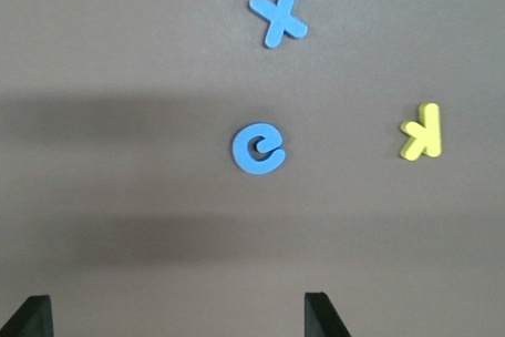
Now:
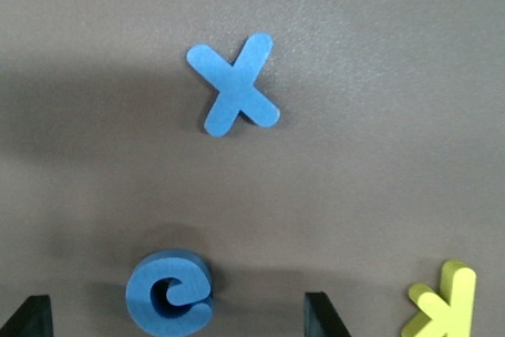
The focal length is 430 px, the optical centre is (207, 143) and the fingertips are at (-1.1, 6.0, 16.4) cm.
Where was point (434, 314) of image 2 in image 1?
[417, 134]
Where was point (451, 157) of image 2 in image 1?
[413, 40]
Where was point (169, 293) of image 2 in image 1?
[258, 145]
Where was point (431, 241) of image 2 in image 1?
[409, 93]
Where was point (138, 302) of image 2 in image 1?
[241, 153]
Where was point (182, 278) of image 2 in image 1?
[264, 136]
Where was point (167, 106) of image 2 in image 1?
[242, 35]
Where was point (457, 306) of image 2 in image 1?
[430, 127]
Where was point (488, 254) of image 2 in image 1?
[445, 95]
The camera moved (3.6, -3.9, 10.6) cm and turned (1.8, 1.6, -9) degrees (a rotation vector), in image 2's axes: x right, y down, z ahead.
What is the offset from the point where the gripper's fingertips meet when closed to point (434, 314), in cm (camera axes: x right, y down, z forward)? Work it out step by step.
In image 1: (417, 134)
Lens distortion: small
Without the rotation = (417, 134) rotated by (-1.8, -1.6, 9) degrees = (400, 179)
Shift in y = 179 - 314 = -135 px
Pixels from centre = 179 - 143 = 36 px
Depth = (focal length * move down - pixels from centre * move ahead) / shift = (430 * (-3.9) - 36 * 10.6) / (-135) = (-1677 - 381.6) / (-135) = -2058.6 / (-135) = 15.2 cm
Right of the camera = (x - centre x) * depth / focal length = (434 - 207) * 15.2 / 430 = 8.0 cm
Down from the camera = (y - centre y) * depth / focal length = (314 - 143) * 15.2 / 430 = 6.0 cm
Offset = (right, down, depth) - fingertips = (8.0, 6.0, 15.2) - (-1.1, 6.0, 16.4) = (9.1, 0.0, -1.2) cm
Between the fingers? no
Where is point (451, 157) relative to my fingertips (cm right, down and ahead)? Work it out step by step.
In image 1: (413, 40)
Lens distortion: small
Without the rotation = (413, 40) rotated by (-1.8, -1.6, 9) degrees = (410, 87)
Shift in y = 87 - 157 = -70 px
Pixels from centre = 87 - 143 = -56 px
Depth = (focal length * move down - pixels from centre * move ahead) / shift = (430 * (-3.9) - (-56) * 10.6) / (-70) = (-1677 - (-593.6)) / (-70) = -1083.4 / (-70) = 15.5 cm
Right of the camera = (x - centre x) * depth / focal length = (451 - 207) * 15.5 / 430 = 8.8 cm
Down from the camera = (y - centre y) * depth / focal length = (157 - 143) * 15.5 / 430 = 0.5 cm
Offset = (right, down, depth) - fingertips = (8.8, 0.5, 15.5) - (-1.1, 6.0, 16.4) = (9.9, -5.5, -0.9) cm
Between the fingers? no
